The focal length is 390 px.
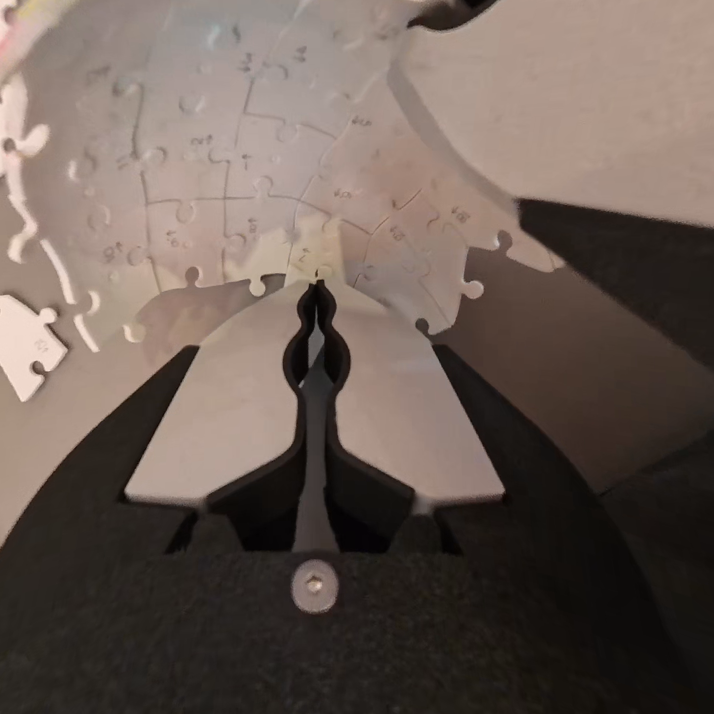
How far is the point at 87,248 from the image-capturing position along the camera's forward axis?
8.5 centimetres

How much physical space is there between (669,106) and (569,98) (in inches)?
0.40

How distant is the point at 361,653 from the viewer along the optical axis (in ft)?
0.158

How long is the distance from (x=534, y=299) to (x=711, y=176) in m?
0.136

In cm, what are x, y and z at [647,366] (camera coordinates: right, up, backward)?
(12.0, -0.1, -17.9)

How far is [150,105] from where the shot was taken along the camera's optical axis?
7.2cm

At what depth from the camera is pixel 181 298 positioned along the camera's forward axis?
0.140 m

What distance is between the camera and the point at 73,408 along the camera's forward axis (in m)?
0.148

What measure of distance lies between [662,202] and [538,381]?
0.485 feet

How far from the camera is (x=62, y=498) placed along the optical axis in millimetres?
62

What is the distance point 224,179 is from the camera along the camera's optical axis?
10.4cm

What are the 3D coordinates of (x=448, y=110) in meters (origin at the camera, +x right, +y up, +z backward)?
(0.013, 0.037, -0.055)

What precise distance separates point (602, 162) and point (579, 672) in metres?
0.053

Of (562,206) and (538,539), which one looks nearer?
(562,206)

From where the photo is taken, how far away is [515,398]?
6.89 inches

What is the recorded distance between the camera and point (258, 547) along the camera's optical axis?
17.8 cm

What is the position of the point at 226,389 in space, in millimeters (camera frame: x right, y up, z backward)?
(-28, -6, -82)

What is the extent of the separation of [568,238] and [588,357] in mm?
150

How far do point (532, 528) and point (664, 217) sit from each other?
0.048 meters
